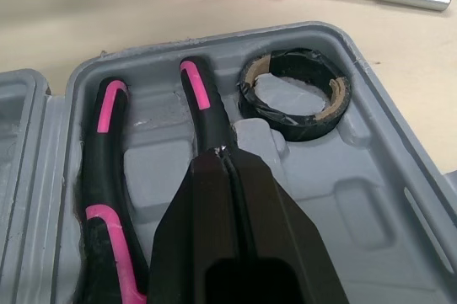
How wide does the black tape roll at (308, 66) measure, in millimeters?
About 45 mm across.
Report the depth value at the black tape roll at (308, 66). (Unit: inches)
5.7 in from the camera.
